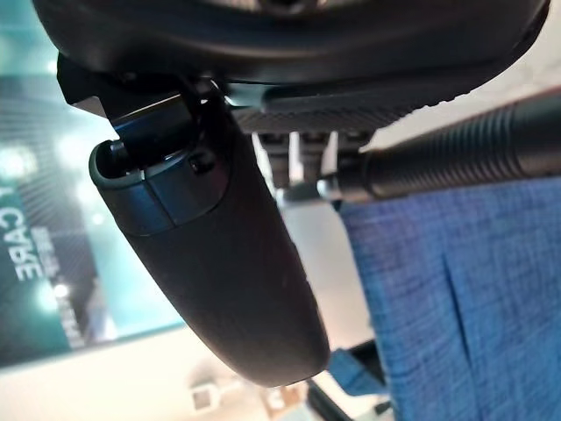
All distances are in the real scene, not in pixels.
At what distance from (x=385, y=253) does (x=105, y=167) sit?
25.0cm

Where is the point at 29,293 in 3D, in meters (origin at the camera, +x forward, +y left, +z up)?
(0.734, 0.697, -0.211)

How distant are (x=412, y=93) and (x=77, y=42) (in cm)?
6.6

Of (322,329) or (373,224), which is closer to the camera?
(322,329)

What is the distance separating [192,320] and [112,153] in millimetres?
47

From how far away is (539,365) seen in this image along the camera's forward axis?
0.310 m

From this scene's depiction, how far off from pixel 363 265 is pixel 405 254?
52 mm

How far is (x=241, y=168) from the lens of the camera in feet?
0.209

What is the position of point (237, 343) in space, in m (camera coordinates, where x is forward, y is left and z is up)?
(0.076, 0.012, -0.036)

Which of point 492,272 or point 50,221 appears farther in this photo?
point 50,221

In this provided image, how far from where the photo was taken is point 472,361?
27.0cm

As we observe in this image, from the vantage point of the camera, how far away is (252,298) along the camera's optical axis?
0.231 ft

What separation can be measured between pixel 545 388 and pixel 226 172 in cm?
47.6

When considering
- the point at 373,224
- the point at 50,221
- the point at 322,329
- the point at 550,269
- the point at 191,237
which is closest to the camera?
the point at 191,237

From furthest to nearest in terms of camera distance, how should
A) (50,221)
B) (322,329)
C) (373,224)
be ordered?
(50,221), (373,224), (322,329)

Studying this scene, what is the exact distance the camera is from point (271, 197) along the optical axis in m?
0.074

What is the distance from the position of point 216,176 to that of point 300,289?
41mm

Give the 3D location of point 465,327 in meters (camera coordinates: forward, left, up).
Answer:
(0.274, -0.194, -0.114)

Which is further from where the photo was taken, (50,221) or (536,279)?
(50,221)

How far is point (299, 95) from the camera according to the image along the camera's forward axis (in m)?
0.062

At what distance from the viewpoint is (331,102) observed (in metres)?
0.065

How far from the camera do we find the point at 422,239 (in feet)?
0.915

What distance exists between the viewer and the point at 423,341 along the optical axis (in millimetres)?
250
